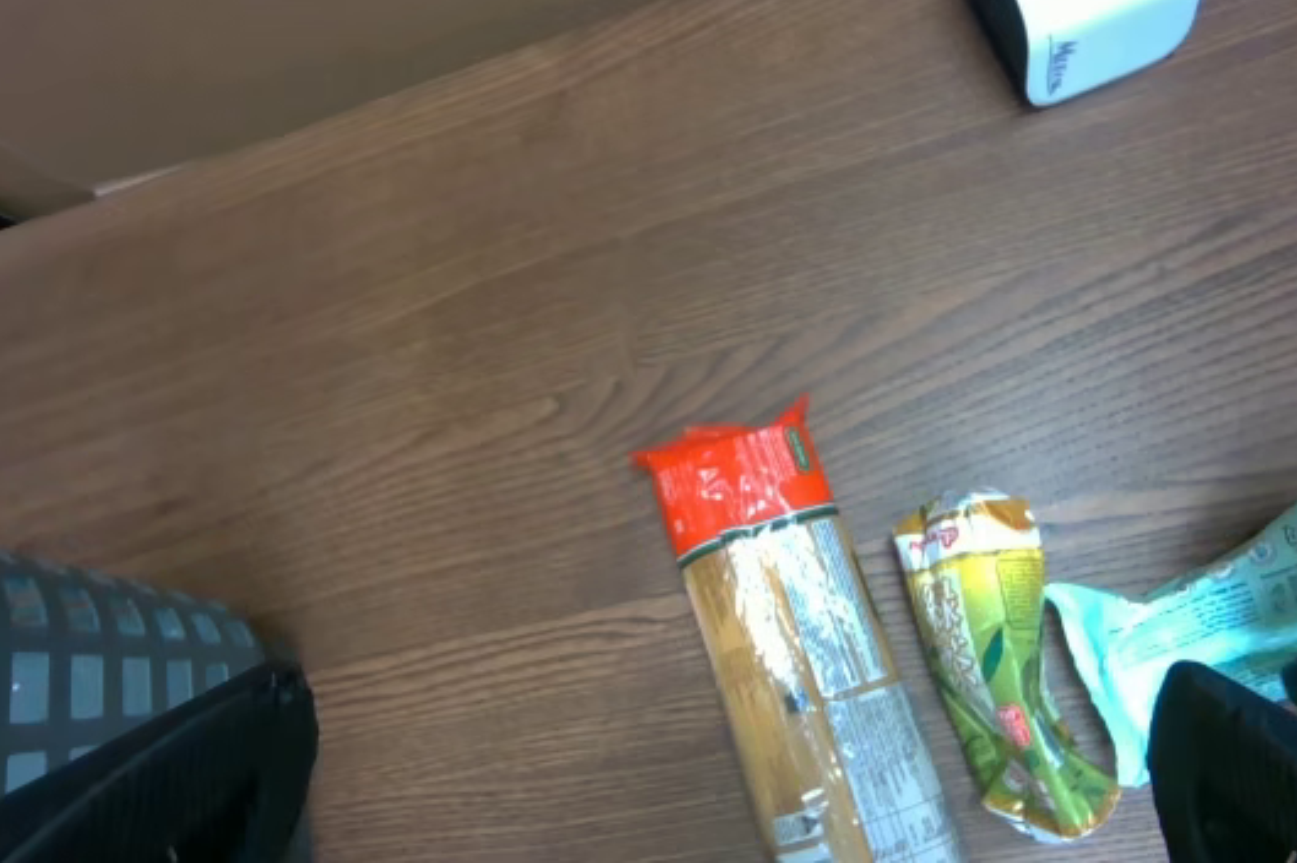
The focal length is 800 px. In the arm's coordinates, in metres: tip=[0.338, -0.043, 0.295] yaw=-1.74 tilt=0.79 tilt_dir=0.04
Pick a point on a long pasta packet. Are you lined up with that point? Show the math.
Long pasta packet: at (832, 751)
Going straight down, the gripper lands at: (846, 688)
Error right in the image ≈ -0.007 m
Error up in the image ≈ -0.026 m
Image right, in the arm's axes = (cos(yaw), sin(yaw)) = (cos(-1.74), sin(-1.74)) = (-0.168, -0.986)
Image up, in the arm's axes = (-sin(yaw), cos(yaw)) = (0.986, -0.168)
Move = error right · image right + error up · image up = -0.007 · (-0.168, -0.986) + (-0.026) · (0.986, -0.168) = (-0.024, 0.011) m
New position = tip + move = (0.338, -0.043) + (-0.024, 0.011) = (0.314, -0.032) m
Length of the move = √((-0.024)² + 0.011²) = 0.026 m
Lined up (within 0.02 m)? 0.026 ≥ 0.02, so no
